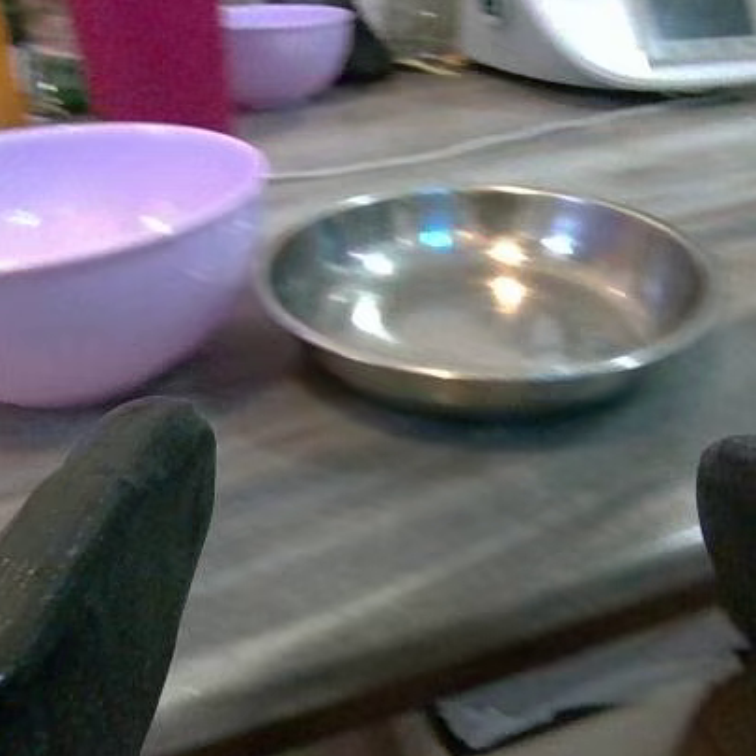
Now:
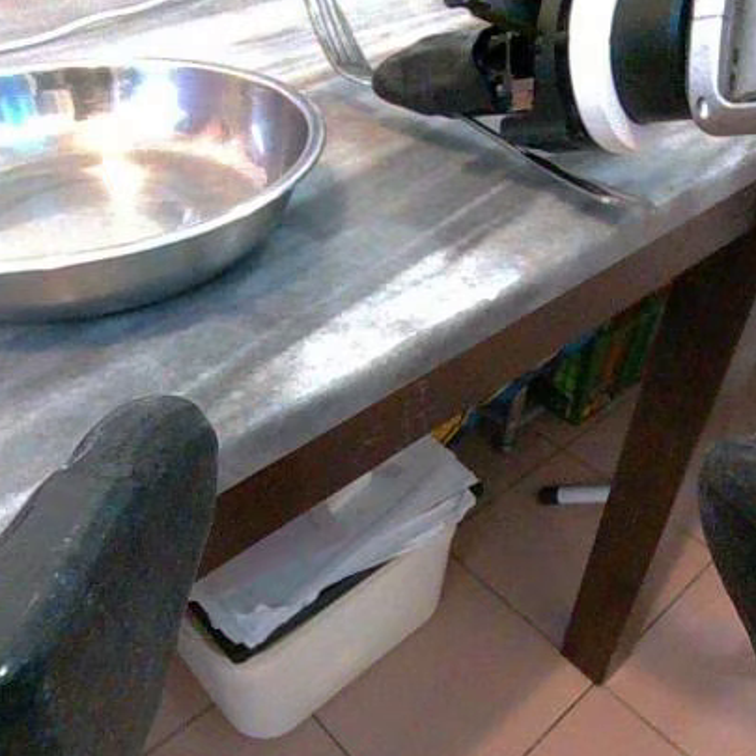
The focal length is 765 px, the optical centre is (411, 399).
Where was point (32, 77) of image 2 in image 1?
[455, 195]
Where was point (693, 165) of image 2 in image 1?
out of view
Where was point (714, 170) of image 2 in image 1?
out of view
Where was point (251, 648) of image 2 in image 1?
[470, 748]
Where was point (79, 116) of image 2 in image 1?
[485, 233]
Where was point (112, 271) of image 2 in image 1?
[517, 387]
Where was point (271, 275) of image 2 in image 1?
[646, 413]
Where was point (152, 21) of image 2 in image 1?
[533, 147]
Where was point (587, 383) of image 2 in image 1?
out of view
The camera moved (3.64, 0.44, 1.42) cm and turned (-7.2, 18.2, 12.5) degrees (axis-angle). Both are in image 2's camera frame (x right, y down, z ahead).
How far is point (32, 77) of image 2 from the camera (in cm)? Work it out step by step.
In image 1: (455, 195)
Lens distortion: small
Without the rotation = (455, 195) rotated by (7.2, -18.2, -12.5) degrees = (144, 99)
Disparity in x = 144 - 32 = 112 px
Pixels from centre = 144 - 411 = -267 px
Depth = (focal length * move right - pixels from centre * move ahead) / disparity = (765 * 3.64 - (-267) * 1.42) / 112 = (2784.6 - (-379.14)) / 112 = 3163.74 / 112 = 28.2 cm
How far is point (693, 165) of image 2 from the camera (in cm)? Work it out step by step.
In image 1: out of view, so can't triangulate
Depth by eye: about 31.1 cm
